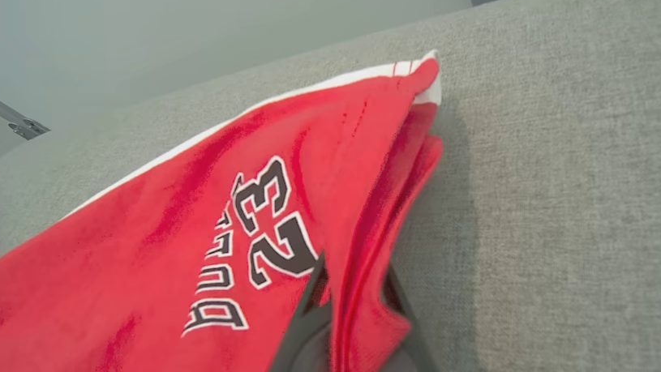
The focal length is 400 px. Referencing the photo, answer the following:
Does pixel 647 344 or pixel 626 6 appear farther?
pixel 626 6

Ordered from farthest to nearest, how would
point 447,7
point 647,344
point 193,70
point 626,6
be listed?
point 193,70 → point 447,7 → point 626,6 → point 647,344

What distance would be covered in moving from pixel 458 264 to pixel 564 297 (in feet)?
0.098

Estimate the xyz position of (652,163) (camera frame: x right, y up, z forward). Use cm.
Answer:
(9.1, 0.7, 11.1)

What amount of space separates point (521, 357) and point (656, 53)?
109 millimetres

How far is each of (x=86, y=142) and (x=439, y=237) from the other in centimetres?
30.5

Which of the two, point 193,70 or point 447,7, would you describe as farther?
point 193,70

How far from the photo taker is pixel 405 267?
130 millimetres

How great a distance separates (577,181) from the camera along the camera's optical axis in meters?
0.119

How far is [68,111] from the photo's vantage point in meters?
0.773

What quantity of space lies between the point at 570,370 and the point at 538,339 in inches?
0.40

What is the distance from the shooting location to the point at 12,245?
0.912ft

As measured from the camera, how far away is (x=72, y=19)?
1.875 feet

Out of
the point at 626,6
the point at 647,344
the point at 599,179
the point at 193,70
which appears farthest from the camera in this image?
the point at 193,70

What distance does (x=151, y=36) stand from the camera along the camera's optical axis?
22.64 inches

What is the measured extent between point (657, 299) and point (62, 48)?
0.759 m

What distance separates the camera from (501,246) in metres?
0.118

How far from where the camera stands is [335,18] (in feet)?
1.639

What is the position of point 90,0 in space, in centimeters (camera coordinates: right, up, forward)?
(-31.0, 24.0, 53.6)

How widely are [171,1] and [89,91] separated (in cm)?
30.0

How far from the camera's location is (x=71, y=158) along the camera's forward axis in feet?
1.041

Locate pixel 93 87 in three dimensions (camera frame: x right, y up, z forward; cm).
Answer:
(-40.1, 16.6, 69.6)

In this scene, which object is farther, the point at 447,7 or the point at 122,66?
the point at 122,66
